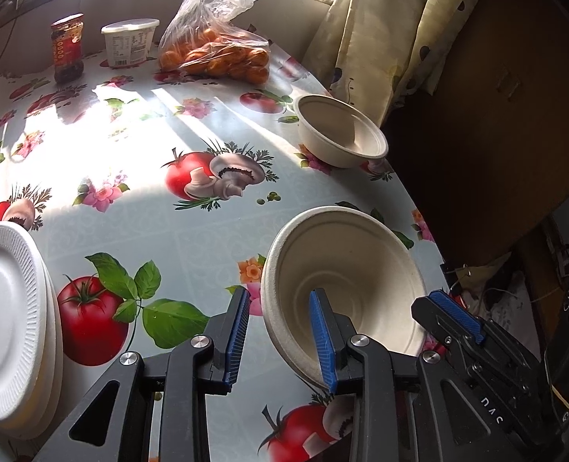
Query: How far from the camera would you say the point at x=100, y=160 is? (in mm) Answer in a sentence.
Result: Relative to the camera, the point at x=100, y=160 sits at a depth of 190mm.
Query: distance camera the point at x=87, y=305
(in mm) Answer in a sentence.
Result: Along the camera's viewing axis, the point at x=87, y=305 is 126mm out.
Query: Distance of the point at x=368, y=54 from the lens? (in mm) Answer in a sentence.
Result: The distance between the lens and the point at x=368, y=54 is 415mm.
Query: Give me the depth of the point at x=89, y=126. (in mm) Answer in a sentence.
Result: Relative to the camera, the point at x=89, y=126 sits at a depth of 207mm.
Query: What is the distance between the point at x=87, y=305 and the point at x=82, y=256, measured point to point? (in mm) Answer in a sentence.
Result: The real-world distance between the point at x=87, y=305 and the point at x=82, y=256 is approximately 42mm.
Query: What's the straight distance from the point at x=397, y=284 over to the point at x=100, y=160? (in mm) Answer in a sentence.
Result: The segment joining the point at x=397, y=284 and the point at x=100, y=160 has a length of 303mm.
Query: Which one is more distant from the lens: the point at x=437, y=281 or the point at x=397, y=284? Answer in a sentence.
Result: Looking at the point at x=437, y=281 and the point at x=397, y=284, the one further back is the point at x=437, y=281.
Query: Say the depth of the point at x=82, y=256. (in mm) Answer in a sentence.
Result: The picture puts the point at x=82, y=256 at a depth of 142mm.
